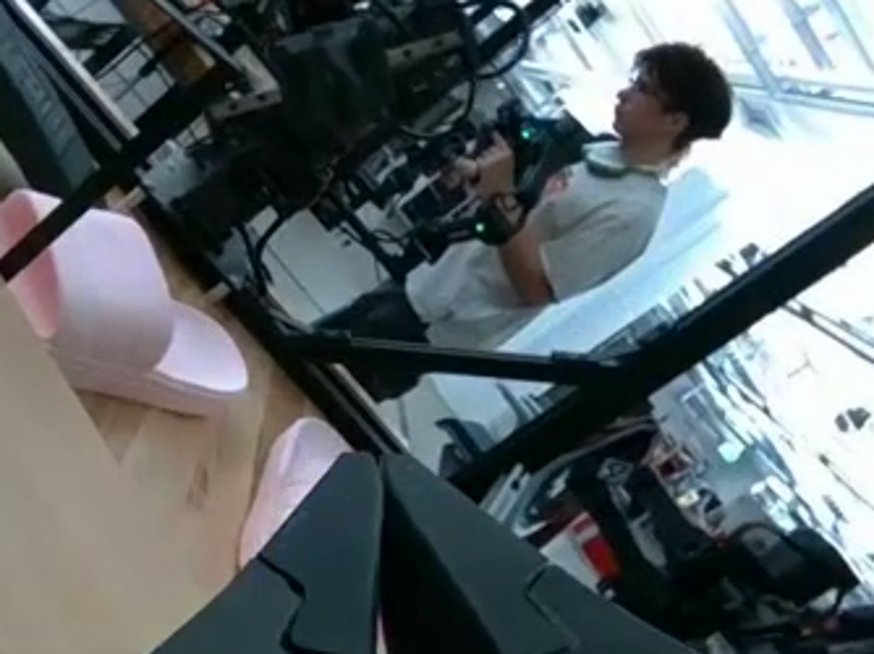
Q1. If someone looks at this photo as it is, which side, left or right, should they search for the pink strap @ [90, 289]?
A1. Left

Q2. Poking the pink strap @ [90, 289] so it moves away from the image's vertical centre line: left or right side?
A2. Right

